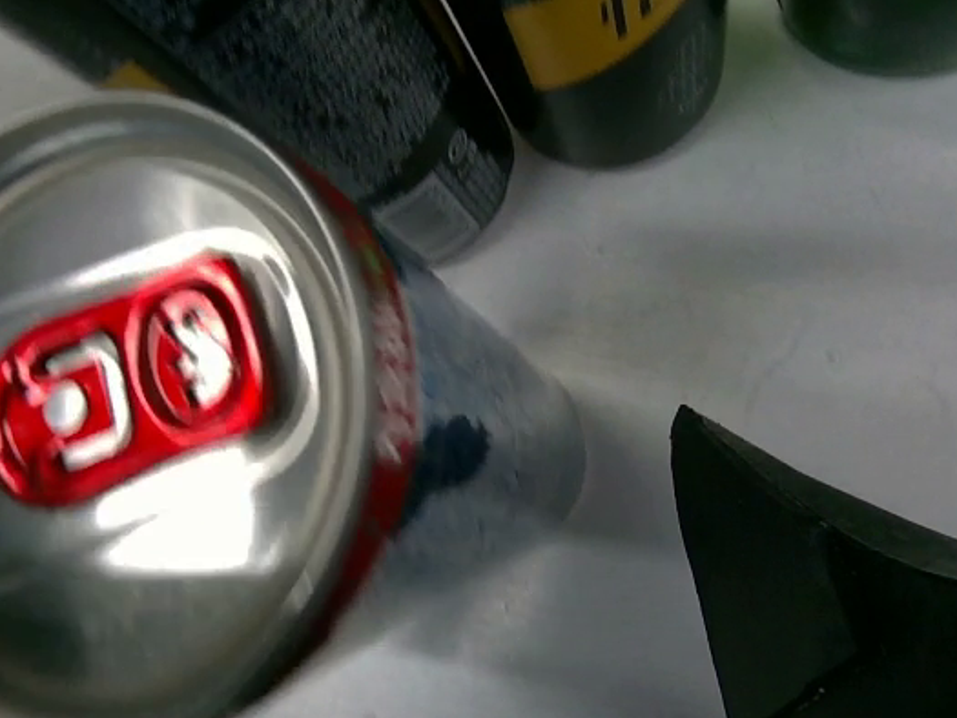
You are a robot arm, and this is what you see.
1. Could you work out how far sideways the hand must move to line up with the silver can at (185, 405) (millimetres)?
left by 19 mm
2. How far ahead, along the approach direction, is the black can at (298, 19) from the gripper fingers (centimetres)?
1.7 cm
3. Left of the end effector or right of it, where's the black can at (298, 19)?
left
